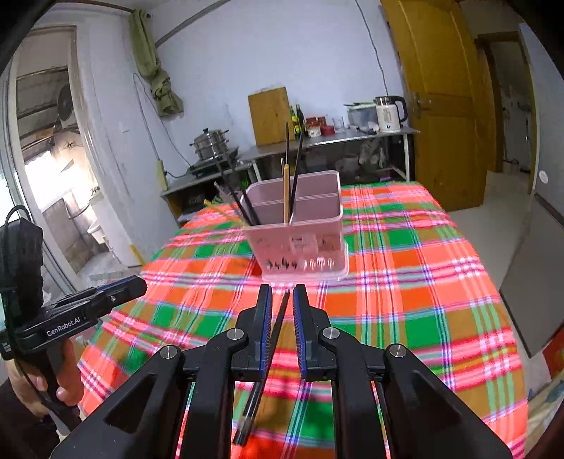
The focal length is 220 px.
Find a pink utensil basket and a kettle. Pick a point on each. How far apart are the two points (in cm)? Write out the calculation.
Pink utensil basket: at (308, 249), depth ≈ 31.3 cm
Kettle: at (386, 109), depth ≈ 104.6 cm
Difference across the image ≈ 100.8 cm
Depth difference = 104.6 − 31.3 = 73.3 cm
Straight-line distance = √(difference across the image² + depth difference²) = √(100.8² + 73.3²) = 124.6 cm
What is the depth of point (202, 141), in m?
1.391
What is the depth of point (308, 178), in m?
0.346
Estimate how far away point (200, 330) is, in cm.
30.7
